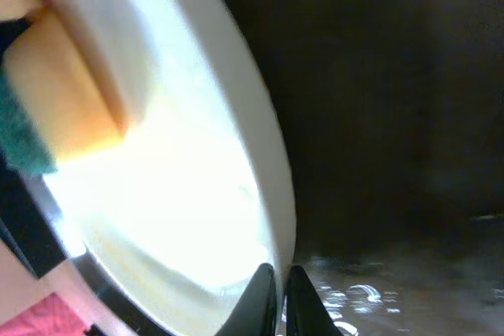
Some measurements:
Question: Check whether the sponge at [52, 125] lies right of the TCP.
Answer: No.

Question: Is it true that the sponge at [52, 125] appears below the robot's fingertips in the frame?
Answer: No.

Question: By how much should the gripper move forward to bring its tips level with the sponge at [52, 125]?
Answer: Roughly 0.041 meters.

